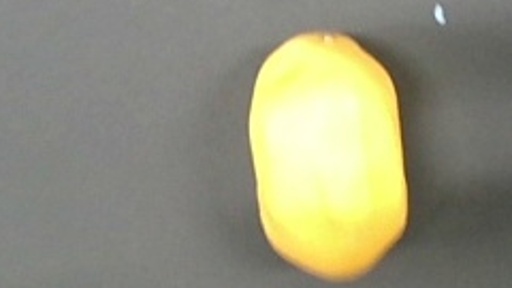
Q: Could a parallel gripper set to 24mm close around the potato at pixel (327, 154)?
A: no
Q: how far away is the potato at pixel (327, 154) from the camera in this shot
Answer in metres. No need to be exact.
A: 0.28m
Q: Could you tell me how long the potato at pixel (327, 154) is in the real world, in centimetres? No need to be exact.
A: 9cm
